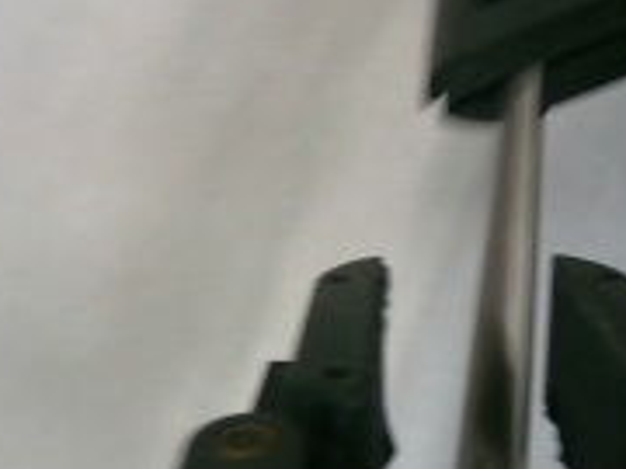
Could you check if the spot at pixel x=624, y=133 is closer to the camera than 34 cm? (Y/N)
Y
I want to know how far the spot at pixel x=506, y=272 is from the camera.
10.1 cm
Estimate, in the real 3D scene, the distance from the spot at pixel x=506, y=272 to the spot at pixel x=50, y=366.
11.8 cm
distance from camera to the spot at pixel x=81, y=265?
17.9 cm
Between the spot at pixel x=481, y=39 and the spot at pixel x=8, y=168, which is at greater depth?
the spot at pixel x=8, y=168
